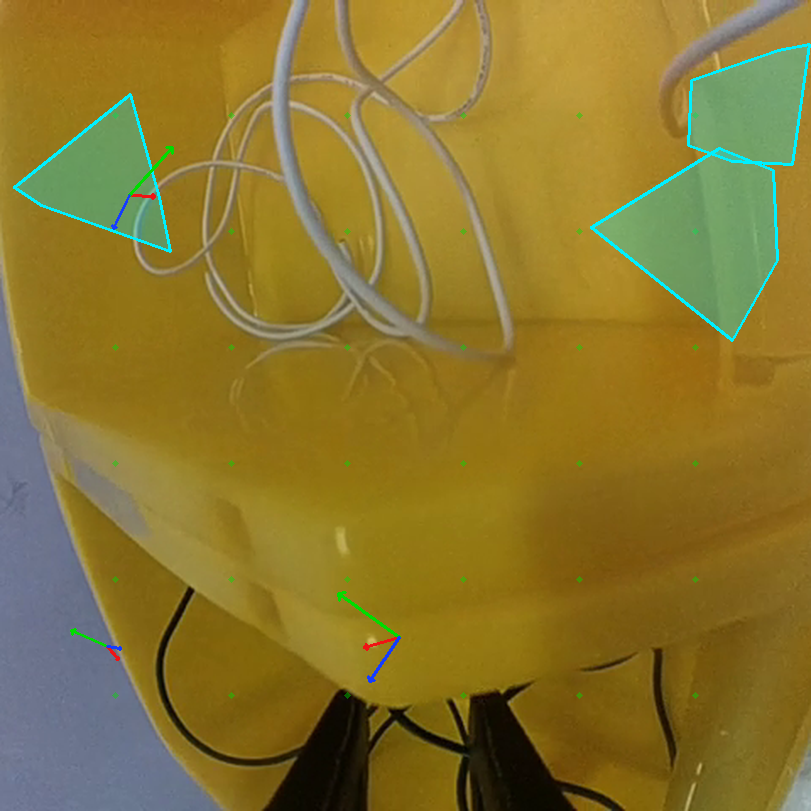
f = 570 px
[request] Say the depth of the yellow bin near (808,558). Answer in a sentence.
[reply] Judging by eye, the yellow bin near (808,558) is 0.05 m from the camera.
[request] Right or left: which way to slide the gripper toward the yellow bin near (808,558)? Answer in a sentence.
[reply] To grasp the yellow bin near (808,558), the jaws have to slide right.
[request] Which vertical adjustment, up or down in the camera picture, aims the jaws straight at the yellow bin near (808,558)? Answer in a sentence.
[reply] Pointing the TCP at the yellow bin near (808,558) means moving it in the image up.
